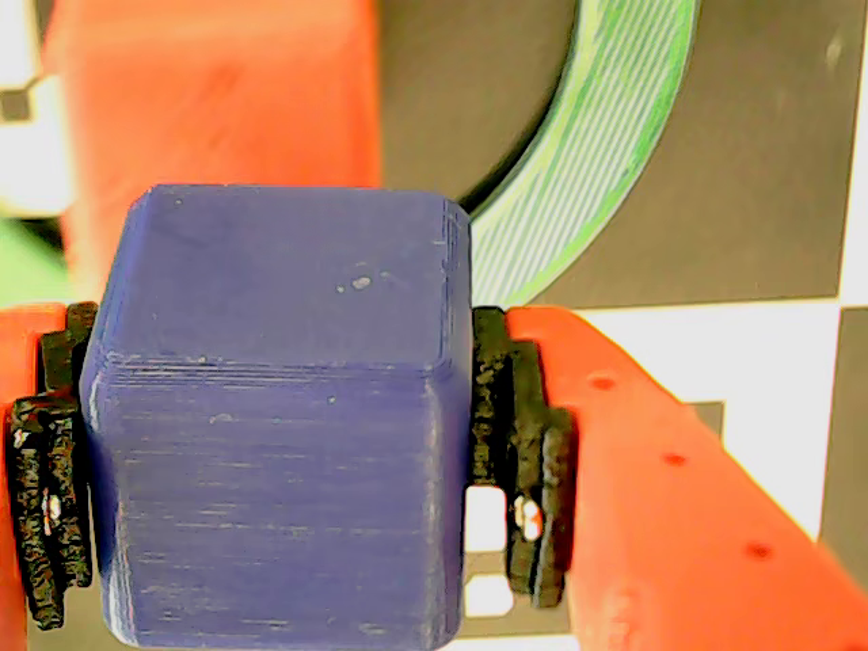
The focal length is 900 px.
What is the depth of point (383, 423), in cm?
10.4
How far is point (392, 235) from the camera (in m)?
0.120
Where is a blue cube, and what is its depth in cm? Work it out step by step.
Location: (275, 376)
Edges: (85, 413), (468, 424)
Size in the image = √((468 − 85)² + (424 − 413)²) = 383 px
Physical size ≈ 4.6 cm
Distance = focal length × physical size / size in the image = 900 × 4.6 / 383 = 10.8 cm
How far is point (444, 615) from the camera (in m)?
0.114
